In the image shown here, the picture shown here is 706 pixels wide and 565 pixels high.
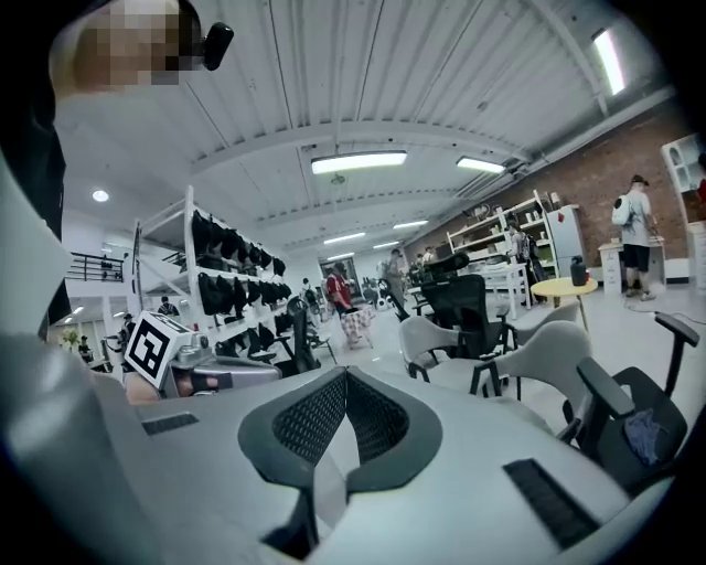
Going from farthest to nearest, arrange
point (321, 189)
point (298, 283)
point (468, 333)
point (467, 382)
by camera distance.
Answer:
point (298, 283)
point (321, 189)
point (468, 333)
point (467, 382)

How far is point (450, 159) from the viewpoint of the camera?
2300 mm

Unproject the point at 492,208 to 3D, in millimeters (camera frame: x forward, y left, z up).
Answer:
(3139, -3388, 1799)

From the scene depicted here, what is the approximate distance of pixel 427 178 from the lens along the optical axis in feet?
9.48

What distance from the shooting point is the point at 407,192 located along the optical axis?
340.2 centimetres

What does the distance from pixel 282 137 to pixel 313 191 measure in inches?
51.73

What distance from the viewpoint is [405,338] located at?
1065mm

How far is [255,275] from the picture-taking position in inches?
74.63

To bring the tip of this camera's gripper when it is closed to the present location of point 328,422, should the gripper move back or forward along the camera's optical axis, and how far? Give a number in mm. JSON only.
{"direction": "back", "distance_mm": 21}

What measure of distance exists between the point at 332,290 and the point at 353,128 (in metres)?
2.32

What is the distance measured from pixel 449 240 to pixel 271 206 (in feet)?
15.26

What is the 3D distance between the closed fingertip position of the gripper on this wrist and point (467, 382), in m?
1.05

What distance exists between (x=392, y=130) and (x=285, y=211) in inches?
91.78

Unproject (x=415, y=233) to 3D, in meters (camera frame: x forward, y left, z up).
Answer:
(4.699, -1.891, 1.466)

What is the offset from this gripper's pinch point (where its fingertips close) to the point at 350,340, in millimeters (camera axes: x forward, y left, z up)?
(2833, 17, -989)

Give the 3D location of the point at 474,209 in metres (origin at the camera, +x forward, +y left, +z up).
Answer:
(3.626, -3.240, 1.937)

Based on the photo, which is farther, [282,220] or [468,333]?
[282,220]

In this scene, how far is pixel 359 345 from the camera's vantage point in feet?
9.39

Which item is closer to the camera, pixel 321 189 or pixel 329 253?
pixel 321 189

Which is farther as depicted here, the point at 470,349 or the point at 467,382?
the point at 470,349

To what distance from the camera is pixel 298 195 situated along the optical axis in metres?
2.62

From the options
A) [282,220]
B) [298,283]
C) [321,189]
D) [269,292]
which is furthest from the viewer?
[298,283]

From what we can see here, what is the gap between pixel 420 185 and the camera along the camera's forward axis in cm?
317.4

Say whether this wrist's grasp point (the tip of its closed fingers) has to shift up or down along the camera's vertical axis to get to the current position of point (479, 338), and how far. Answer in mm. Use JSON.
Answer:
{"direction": "down", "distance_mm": 338}

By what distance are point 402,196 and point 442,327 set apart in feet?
10.24

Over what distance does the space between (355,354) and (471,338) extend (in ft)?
6.16

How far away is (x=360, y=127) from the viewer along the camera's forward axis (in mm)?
1417
